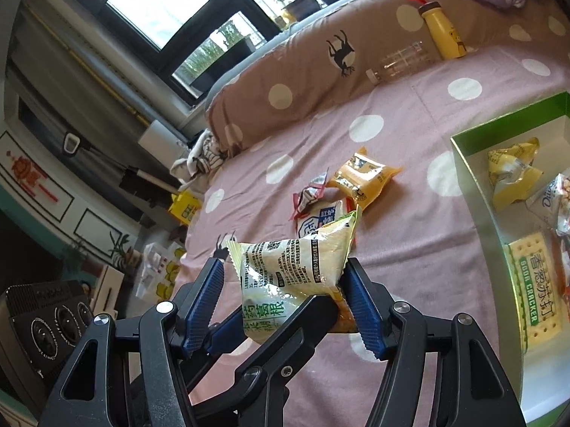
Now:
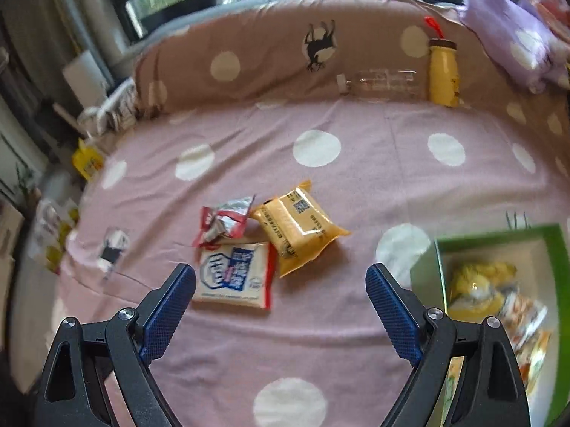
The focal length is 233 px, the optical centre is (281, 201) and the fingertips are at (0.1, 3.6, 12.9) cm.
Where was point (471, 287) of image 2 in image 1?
[501, 165]
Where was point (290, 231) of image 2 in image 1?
[356, 180]
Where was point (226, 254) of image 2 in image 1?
[316, 215]
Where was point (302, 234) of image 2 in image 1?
[366, 180]
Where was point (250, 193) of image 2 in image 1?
[324, 171]
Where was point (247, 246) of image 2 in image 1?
[329, 205]
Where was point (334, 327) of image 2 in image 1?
[408, 243]
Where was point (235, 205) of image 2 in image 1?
[315, 180]
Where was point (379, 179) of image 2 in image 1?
[417, 130]
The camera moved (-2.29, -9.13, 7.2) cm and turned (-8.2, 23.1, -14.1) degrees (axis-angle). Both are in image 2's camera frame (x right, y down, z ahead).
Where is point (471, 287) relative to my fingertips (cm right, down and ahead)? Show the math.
Same point in image 1: (501, 165)
Lens distortion: too large to triangulate
Estimated depth: about 14.2 cm
Right of the camera: about 16.5 cm
Down from the camera: about 7.5 cm
Offset = (right, down, depth) - fingertips = (16.5, 7.5, 14.2) - (0.1, 3.6, 12.9) = (16.4, 3.9, 1.3) cm
Would closing now pinch that exact spot? no
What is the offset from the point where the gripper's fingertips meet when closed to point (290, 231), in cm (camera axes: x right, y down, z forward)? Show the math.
Same point in image 1: (356, 180)
Lens distortion: small
Corrected for the turn = (356, 180) rotated by (8.2, -23.1, 14.1) degrees = (268, 155)
Shift in y = 155 - 231 = -76 px
Pixels from centre = 155 - 201 = -46 px
Depth = (focal length * move down - pixels from centre * move ahead) / shift = (233 * (-9.13) - (-46) * 7.2) / (-76) = (-2127.29 - (-331.2)) / (-76) = -1796.09 / (-76) = 23.6 cm
Right of the camera = (x - centre x) * depth / focal length = (290 - 281) * 23.6 / 233 = 0.9 cm
Down from the camera = (y - centre y) * depth / focal length = (231 - 201) * 23.6 / 233 = 3.0 cm
Offset = (right, down, depth) - fingertips = (0.9, 3.0, 23.6) - (0.1, 3.6, 12.9) = (0.8, -0.6, 10.7) cm
Would closing now pinch that exact spot? no
